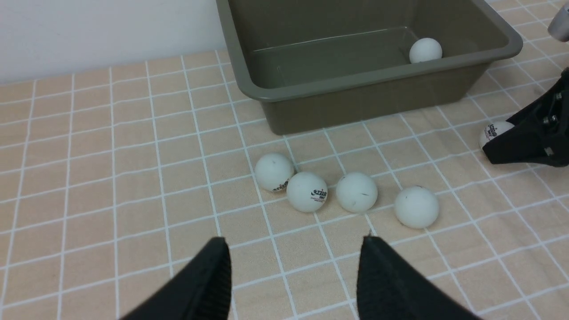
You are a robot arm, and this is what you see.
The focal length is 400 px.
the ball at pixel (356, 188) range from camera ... 0.373 m
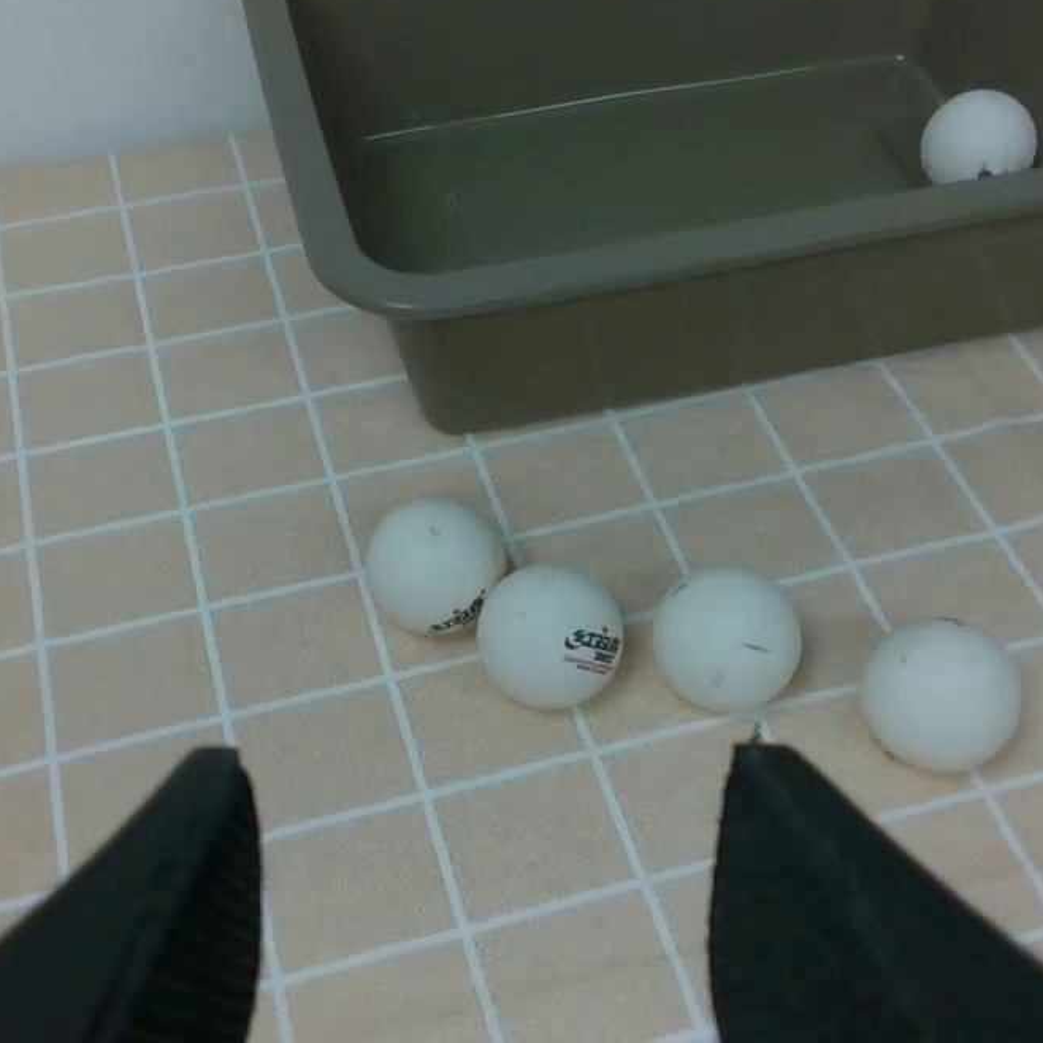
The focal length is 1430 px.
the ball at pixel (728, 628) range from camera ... 0.375 m
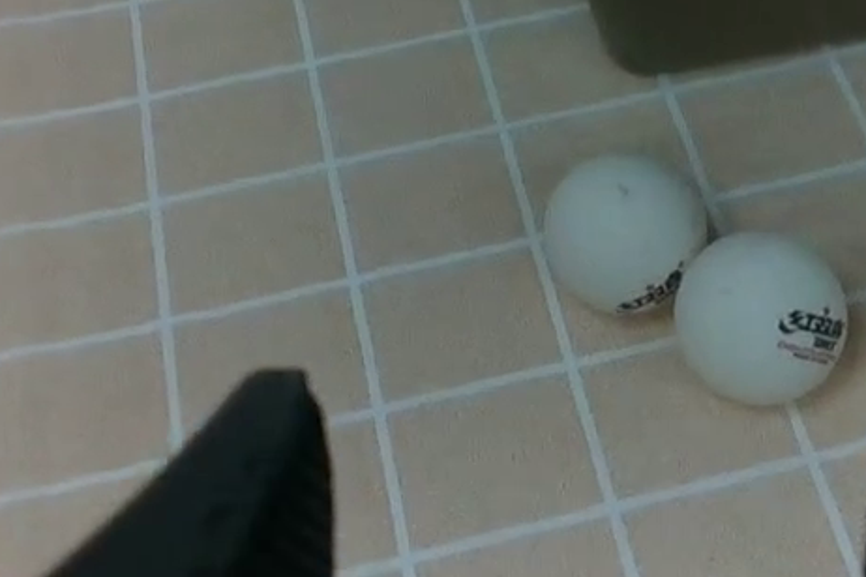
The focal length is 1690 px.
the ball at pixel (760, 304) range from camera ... 0.378 m
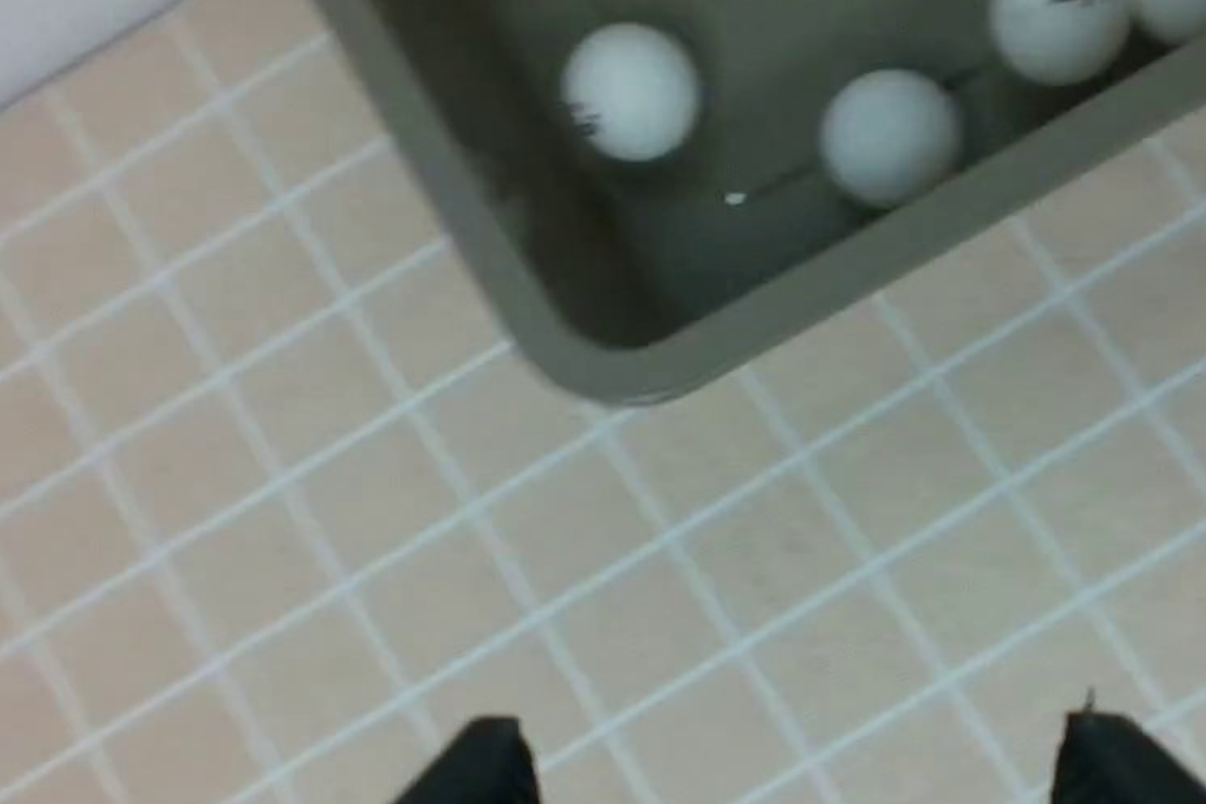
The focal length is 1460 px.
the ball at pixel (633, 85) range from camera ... 0.423 m
